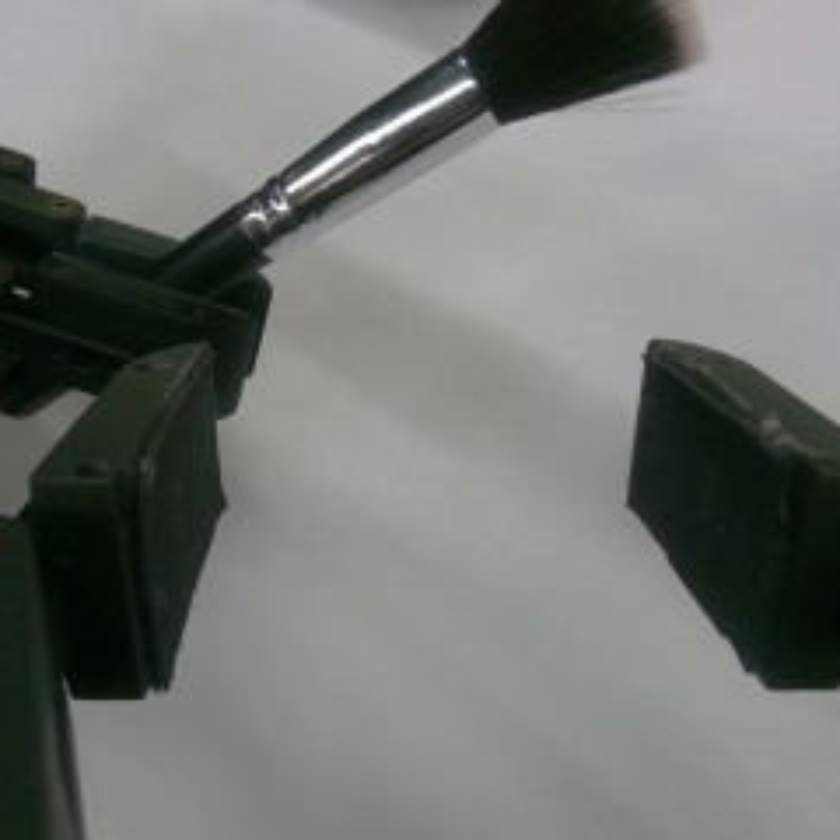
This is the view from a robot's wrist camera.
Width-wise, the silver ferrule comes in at 13 mm.
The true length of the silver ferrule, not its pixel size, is 46 mm.
